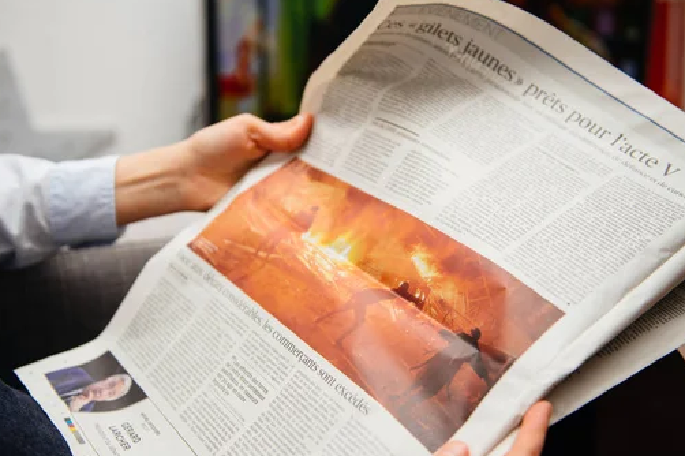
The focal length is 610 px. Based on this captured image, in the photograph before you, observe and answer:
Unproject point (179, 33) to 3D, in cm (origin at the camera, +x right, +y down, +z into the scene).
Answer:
(-33, -39, 122)

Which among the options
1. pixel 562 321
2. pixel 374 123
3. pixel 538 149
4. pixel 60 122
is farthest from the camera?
pixel 60 122

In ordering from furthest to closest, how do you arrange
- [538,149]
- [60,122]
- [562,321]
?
[60,122] → [538,149] → [562,321]

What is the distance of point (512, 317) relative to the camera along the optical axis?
37 centimetres

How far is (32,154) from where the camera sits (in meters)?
1.16

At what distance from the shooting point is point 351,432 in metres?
0.36

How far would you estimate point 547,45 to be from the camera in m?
0.45

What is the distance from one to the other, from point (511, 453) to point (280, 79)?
995 millimetres

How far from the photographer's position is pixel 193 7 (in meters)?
1.22

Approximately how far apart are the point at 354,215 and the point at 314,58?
0.78m

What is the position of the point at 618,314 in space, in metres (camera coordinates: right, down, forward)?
(0.15, 0.05, 0.35)

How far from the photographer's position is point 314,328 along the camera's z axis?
42cm

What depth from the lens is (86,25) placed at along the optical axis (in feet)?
3.77

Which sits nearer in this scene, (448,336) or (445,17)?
(448,336)

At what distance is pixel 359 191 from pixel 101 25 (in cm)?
90

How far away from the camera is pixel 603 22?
1267 millimetres

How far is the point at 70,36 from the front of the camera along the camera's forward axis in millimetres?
1143

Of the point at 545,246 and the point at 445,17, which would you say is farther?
the point at 445,17

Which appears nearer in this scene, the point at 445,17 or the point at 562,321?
the point at 562,321

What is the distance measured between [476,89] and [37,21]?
3.17ft

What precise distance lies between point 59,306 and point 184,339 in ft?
0.54

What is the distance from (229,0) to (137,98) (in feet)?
0.88

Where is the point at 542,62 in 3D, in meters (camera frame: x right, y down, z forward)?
(0.14, -0.12, 0.45)
